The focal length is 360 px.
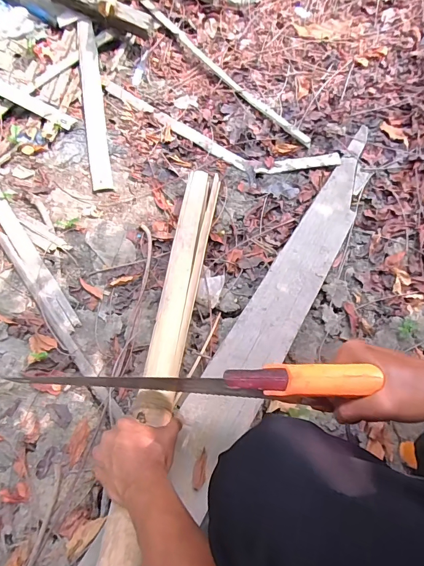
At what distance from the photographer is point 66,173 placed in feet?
2.754

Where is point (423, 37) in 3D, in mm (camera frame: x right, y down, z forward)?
(644, -746, 1085)

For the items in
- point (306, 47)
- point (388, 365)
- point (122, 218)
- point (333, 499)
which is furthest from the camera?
point (306, 47)

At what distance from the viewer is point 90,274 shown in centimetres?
74.9

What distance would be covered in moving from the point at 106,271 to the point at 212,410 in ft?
1.248

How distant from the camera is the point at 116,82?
995mm

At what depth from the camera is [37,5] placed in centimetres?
108.5

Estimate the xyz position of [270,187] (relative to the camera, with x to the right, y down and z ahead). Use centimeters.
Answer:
(13.5, -21.9, 81.8)

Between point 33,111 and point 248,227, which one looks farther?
point 33,111

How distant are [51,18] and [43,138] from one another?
514mm

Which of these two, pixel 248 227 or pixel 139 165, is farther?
pixel 139 165

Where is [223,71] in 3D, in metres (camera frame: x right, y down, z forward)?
(0.035, -0.612, 1.030)

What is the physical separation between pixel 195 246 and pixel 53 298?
0.294 meters

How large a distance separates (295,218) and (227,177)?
196mm

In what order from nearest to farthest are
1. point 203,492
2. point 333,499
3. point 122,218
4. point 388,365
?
point 333,499 → point 388,365 → point 203,492 → point 122,218

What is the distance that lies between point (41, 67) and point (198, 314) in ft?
2.764

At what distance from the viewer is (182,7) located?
1.171 metres

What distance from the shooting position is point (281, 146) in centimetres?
88.3

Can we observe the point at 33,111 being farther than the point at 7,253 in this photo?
Yes

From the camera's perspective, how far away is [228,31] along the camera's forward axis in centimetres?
114.5

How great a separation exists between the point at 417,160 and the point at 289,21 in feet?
2.200

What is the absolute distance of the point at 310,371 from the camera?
325 millimetres

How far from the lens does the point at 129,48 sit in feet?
3.566
